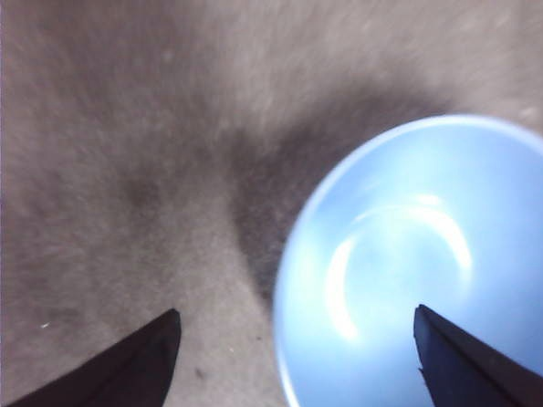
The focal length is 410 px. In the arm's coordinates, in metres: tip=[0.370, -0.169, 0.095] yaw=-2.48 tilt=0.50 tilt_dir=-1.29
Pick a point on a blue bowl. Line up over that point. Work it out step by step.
Blue bowl: at (429, 273)
Going straight down, the gripper lands at: (288, 310)
Gap right in the picture ≈ 0.071 m
Gap up in the picture ≈ 0.011 m
Picture right, in the arm's axes = (cos(yaw), sin(yaw)) = (cos(-2.48), sin(-2.48)) = (-0.789, -0.614)
Picture up, in the arm's axes = (-sin(yaw), cos(yaw)) = (0.614, -0.789)
Move = gap right * picture right + gap up * picture up = 0.071 * (-0.789, -0.614) + 0.011 * (0.614, -0.789) = (-0.049, -0.052) m
Goal = tip + move = (0.370, -0.169) + (-0.049, -0.052) = (0.321, -0.221) m
Length of the move = sqrt((-0.049)^2 + (-0.052)^2) = 0.071 m
Lined up before moving (within 0.02 m)? 0.071 >= 0.02, so no
